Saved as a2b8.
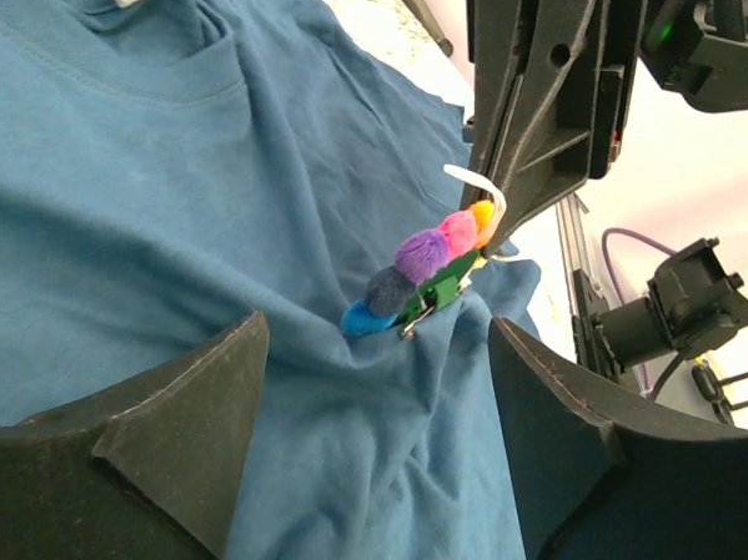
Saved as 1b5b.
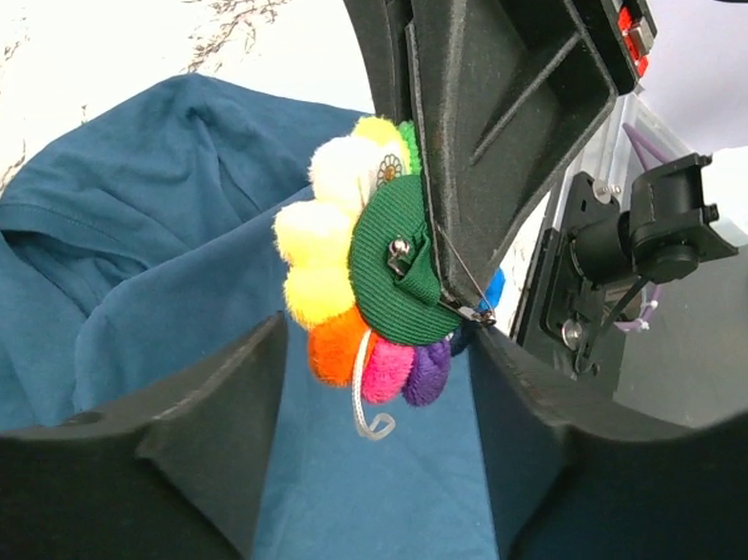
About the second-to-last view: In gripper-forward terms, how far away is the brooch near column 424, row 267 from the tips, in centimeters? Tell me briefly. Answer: 1.8 centimetres ahead.
